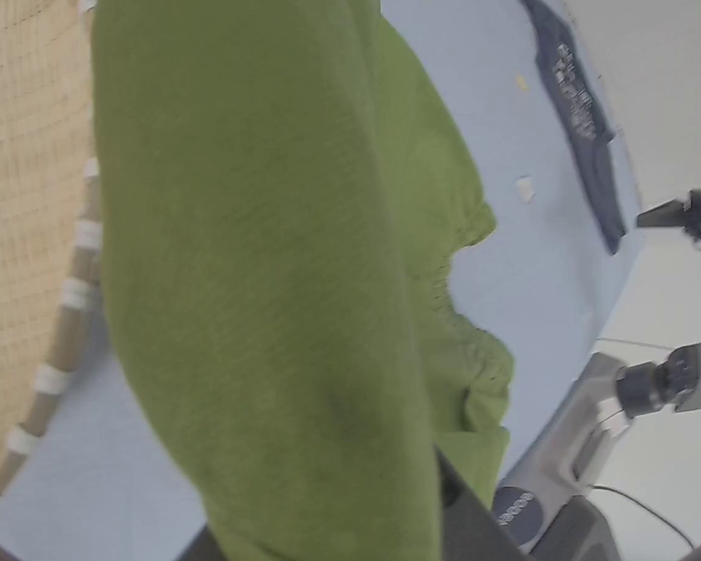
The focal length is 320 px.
spatial distance the surface at x=585, y=156 to the surface at x=481, y=31 - 34 centimeters
closer to camera (the surface at x=566, y=461 vs the surface at x=585, y=156) - The surface at x=566, y=461
camera depth of the surface at x=563, y=155 - 45 centimeters
